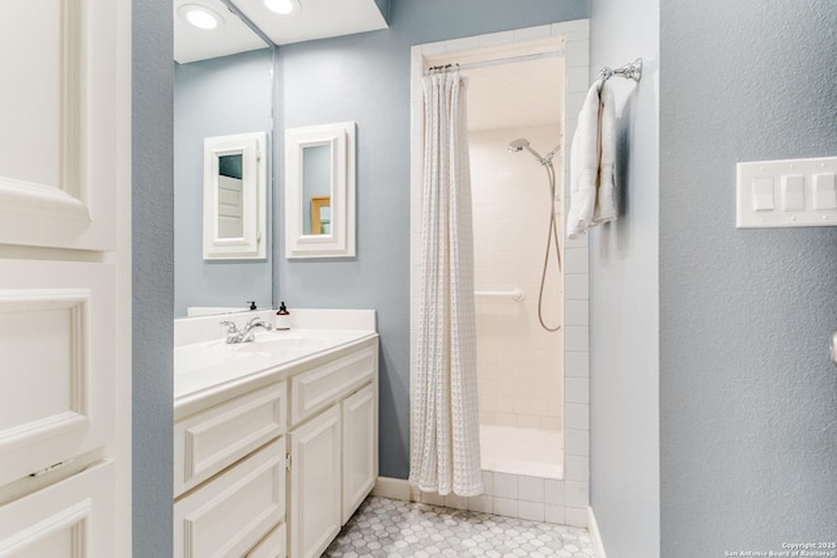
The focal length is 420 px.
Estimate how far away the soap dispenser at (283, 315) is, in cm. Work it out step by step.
Edge pixels: (283, 301), (282, 330)
Physical size ≈ 15.1 cm
Size in the image = √((283 − 282)² + (330 − 301)²) = 29 px
Depth = focal length × physical size / size in the image = 420 × 15.1 / 29 = 218.7 cm
